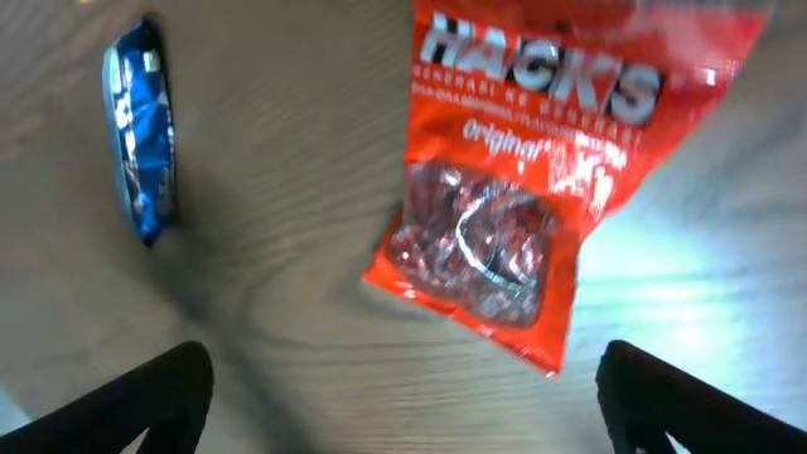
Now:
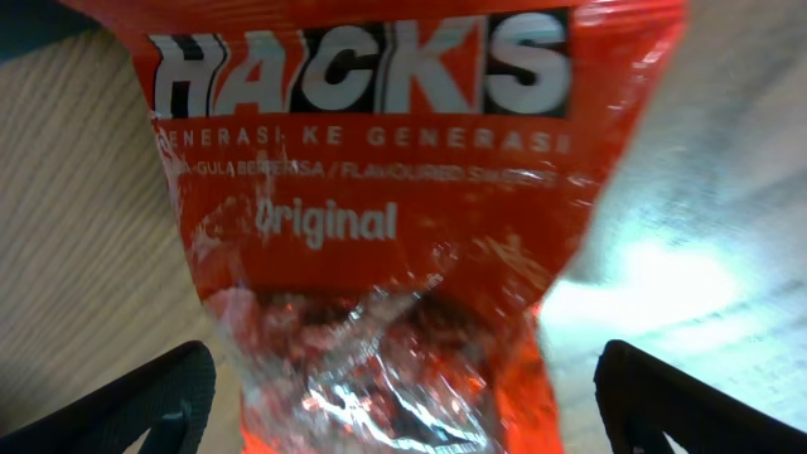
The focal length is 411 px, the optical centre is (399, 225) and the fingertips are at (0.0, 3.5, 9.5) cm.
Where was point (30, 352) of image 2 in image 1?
[232, 172]
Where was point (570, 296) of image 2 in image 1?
[603, 240]
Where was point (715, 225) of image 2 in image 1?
[705, 222]
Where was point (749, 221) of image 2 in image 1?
[727, 226]
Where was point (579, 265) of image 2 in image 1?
[617, 218]
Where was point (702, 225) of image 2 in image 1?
[698, 220]
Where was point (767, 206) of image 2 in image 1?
[741, 220]
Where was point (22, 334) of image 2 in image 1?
[231, 159]
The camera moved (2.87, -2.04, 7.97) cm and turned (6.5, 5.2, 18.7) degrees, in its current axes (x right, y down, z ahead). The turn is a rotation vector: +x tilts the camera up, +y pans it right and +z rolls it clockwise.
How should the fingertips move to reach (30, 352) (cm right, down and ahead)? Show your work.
Match in image 1: (232, 172)
Lens distortion: small
Without the rotation = (232, 172) rotated by (-6.5, -5.2, -18.7) degrees = (186, 282)
Shift in x = 186 − 30 = 156 px
Pixels from centre = 186 − 399 = -213 px
Depth = (focal length × move right − pixels from centre × move ahead) / shift = (411 × 2.87 − (-213) × 7.97) / 156 = (1179.57 − (-1697.61)) / 156 = 2877.18 / 156 = 18.4 cm
Right of the camera ≈ -16.7 cm
Down from the camera ≈ 5.8 cm
From the fingertips = (right, down, depth) − fingertips = (-16.7, 5.8, 18.4) − (0.0, 3.5, 9.5) = (-16.7, 2.3, 8.9) cm
Between the fingers? no
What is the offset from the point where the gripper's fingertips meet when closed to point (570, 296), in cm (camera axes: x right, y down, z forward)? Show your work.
Match in image 1: (603, 240)
Lens distortion: small
Without the rotation = (603, 240) rotated by (-6.5, -5.2, -18.7) degrees = (561, 227)
Shift in y = 227 − 296 = -69 px
Pixels from centre = 227 − 225 = 2 px
Depth = (focal length × move down − pixels from centre × move ahead) / shift = (411 × (-2.04) − 2 × 7.97) / (-69) = (-838.44 − 15.94) / (-69) = -854.38 / (-69) = 12.4 cm
Right of the camera = (x − centre x) × depth / focal length = (570 − 399) × 12.4 / 411 = 5.2 cm
Down from the camera = (y − centre y) × depth / focal length = (296 − 225) × 12.4 / 411 = 2.1 cm
From the fingertips = (right, down, depth) − fingertips = (5.2, 2.1, 12.4) − (0.0, 3.5, 9.5) = (5.2, -1.4, 2.9) cm
Between the fingers? no
